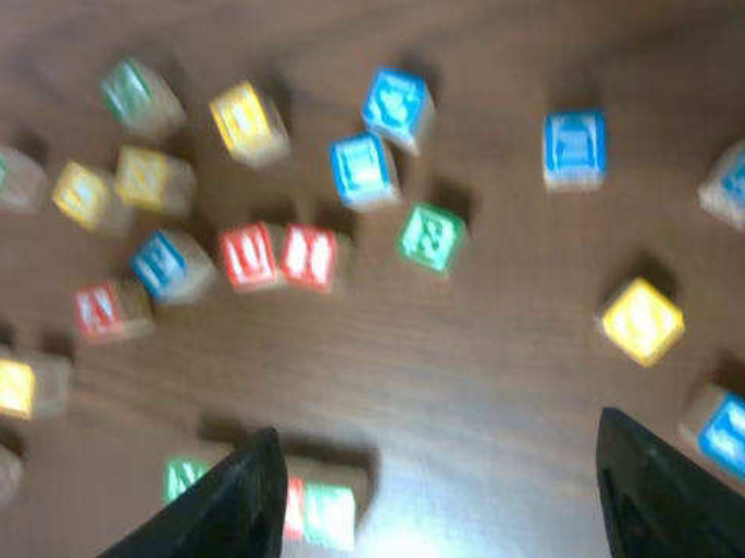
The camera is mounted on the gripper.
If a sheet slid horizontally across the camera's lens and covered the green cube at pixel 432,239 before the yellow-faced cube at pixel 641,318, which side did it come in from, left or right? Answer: Left.
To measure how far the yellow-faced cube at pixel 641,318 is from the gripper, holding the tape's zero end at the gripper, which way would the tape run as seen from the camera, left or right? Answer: Right.
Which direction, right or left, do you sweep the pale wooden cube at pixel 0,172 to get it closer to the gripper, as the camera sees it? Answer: Right.
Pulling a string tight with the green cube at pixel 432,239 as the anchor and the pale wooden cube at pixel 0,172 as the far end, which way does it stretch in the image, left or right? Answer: Left.
